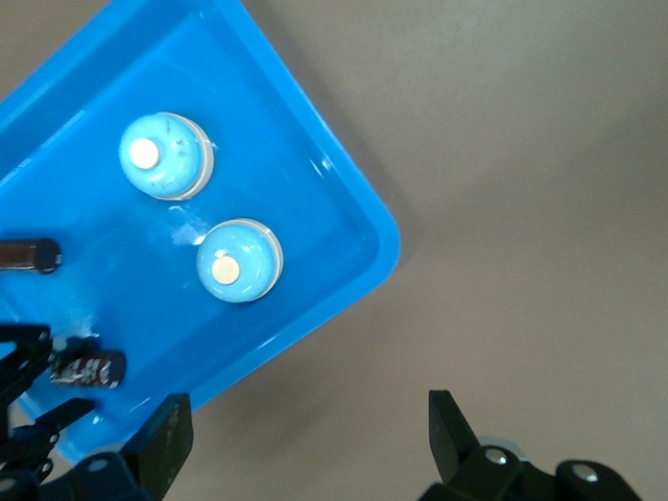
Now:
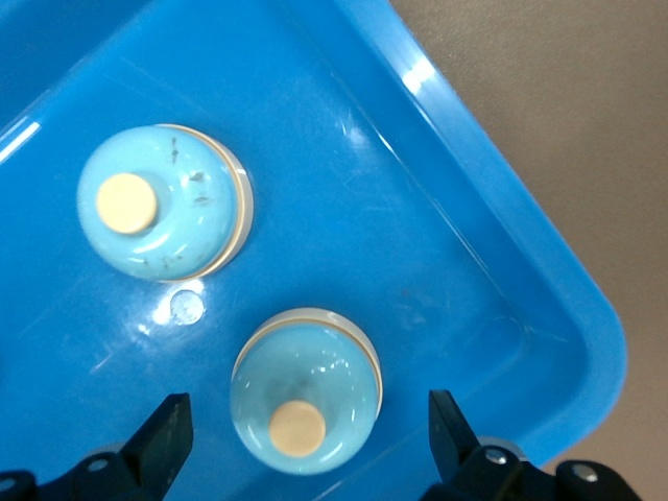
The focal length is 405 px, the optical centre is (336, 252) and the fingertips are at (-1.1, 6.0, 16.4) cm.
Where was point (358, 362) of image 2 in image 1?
[261, 242]
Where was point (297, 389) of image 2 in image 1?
[227, 251]
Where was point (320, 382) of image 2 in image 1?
[239, 249]
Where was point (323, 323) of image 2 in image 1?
[246, 224]
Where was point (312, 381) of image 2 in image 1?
[235, 248]
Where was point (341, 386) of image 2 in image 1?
[250, 251]
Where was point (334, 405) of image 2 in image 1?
[245, 260]
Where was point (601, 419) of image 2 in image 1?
[390, 273]
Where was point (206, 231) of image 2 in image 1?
[184, 170]
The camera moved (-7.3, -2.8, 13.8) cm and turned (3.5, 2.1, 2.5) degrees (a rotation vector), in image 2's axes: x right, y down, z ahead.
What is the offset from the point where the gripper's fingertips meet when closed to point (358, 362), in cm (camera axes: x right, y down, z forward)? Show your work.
In image 1: (261, 242)
Lens distortion: small
Without the rotation = (261, 242) rotated by (-3.5, -2.1, -2.5) degrees = (246, 270)
Shift in x = 246 - 358 = -112 px
Pixels from centre = 246 - 336 = -90 px
Depth = (focal length · move right - pixels from centre · move ahead) / shift = (405 · (-7.3) - (-90) · 13.8) / (-112) = (-2956.5 - (-1242)) / (-112) = -1714.5 / (-112) = 15.3 cm
Right of the camera = (x - centre x) · depth / focal length = (358 - 336) · 15.3 / 405 = 0.8 cm
Down from the camera = (y - centre y) · depth / focal length = (362 - 252) · 15.3 / 405 = 4.2 cm
Offset = (right, down, depth) - fingertips = (0.8, 4.2, 15.3) - (-1.1, 6.0, 16.4) = (1.9, -1.8, -1.1) cm
Would closing now pinch that exact spot? no
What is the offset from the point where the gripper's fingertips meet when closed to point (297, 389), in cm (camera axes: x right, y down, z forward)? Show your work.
In image 1: (227, 251)
Lens distortion: small
Without the rotation = (227, 251) rotated by (-3.5, -2.1, -2.5) degrees = (211, 281)
Shift in y = 281 - 389 = -108 px
Pixels from centre = 281 - 252 = 29 px
Depth = (focal length · move down - pixels from centre · move ahead) / shift = (405 · (-2.8) - 29 · 13.8) / (-108) = (-1134 - 400.2) / (-108) = -1534.2 / (-108) = 14.2 cm
Right of the camera = (x - centre x) · depth / focal length = (297 - 336) · 14.2 / 405 = -1.4 cm
Down from the camera = (y - centre y) · depth / focal length = (389 - 252) · 14.2 / 405 = 4.8 cm
Offset = (right, down, depth) - fingertips = (-1.4, 4.8, 14.2) - (-1.1, 6.0, 16.4) = (-0.3, -1.2, -2.2) cm
Would closing now pinch that exact spot? maybe
